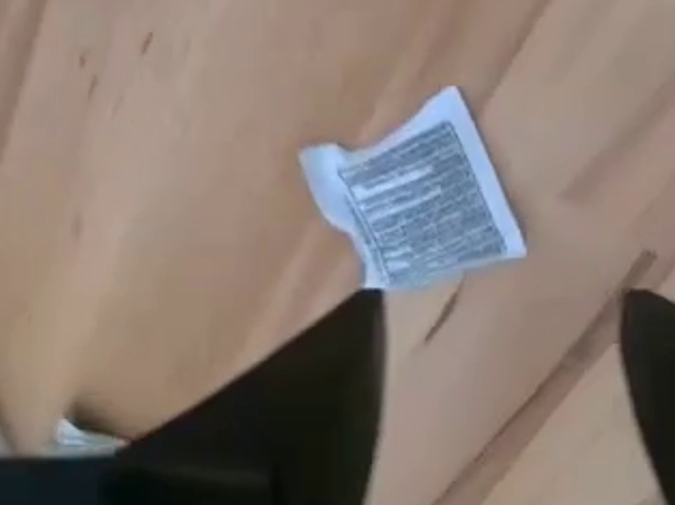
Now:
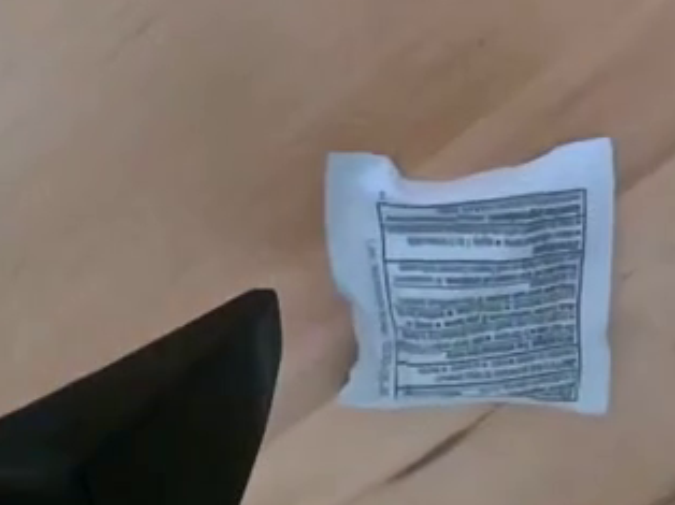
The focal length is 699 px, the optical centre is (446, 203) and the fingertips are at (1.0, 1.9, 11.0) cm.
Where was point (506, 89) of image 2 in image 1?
[382, 80]
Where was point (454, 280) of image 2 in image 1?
[396, 200]
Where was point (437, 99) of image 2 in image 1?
[346, 101]
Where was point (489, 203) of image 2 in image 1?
[396, 149]
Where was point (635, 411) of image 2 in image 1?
[549, 247]
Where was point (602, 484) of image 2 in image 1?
[557, 302]
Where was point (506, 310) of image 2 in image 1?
[435, 208]
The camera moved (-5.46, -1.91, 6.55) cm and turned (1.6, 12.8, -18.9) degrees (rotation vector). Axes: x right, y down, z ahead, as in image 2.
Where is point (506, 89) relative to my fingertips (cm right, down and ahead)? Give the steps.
Same point in image 1: (382, 80)
Lens distortion: small
With the camera's turn undone = (382, 80) rotated by (-1.6, -12.8, 18.9) degrees = (265, 55)
Parallax in x = 265 - 506 = -241 px
Pixels from centre = 265 - 446 = -181 px
Depth = (focal length * move right - pixels from centre * move ahead) / parallax = (699 * (-5.46) - (-181) * 6.55) / (-241) = (-3816.54 - (-1185.55)) / (-241) = -2630.99 / (-241) = 10.9 cm
Right of the camera = (x - centre x) * depth / focal length = (506 - 446) * 10.9 / 699 = 0.9 cm
Down from the camera = (y - centre y) * depth / focal length = (89 - 203) * 10.9 / 699 = -1.8 cm
From the fingertips = (right, down, depth) - fingertips = (0.9, -1.8, 10.9) - (1.0, 1.9, 11.0) = (-0.1, -3.7, -0.1) cm
If I closed now, would that point be between the fingertips? no
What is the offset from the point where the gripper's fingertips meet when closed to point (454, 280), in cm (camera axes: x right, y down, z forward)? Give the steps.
Same point in image 1: (396, 200)
Lens distortion: small
With the camera's turn undone = (396, 200) rotated by (-1.6, -12.8, 18.9) degrees = (237, 176)
Parallax in x = 237 - 454 = -217 px
Pixels from centre = 237 - 446 = -209 px
Depth = (focal length * move right - pixels from centre * move ahead) / parallax = (699 * (-5.46) - (-209) * 6.55) / (-217) = (-3816.54 - (-1368.95)) / (-217) = -2447.59 / (-217) = 11.3 cm
Right of the camera = (x - centre x) * depth / focal length = (454 - 446) * 11.3 / 699 = 0.1 cm
Down from the camera = (y - centre y) * depth / focal length = (280 - 203) * 11.3 / 699 = 1.2 cm
From the fingertips = (right, down, depth) - fingertips = (0.1, 1.2, 11.3) - (1.0, 1.9, 11.0) = (-0.9, -0.7, 0.3) cm
If I closed now, would that point be between the fingertips? maybe
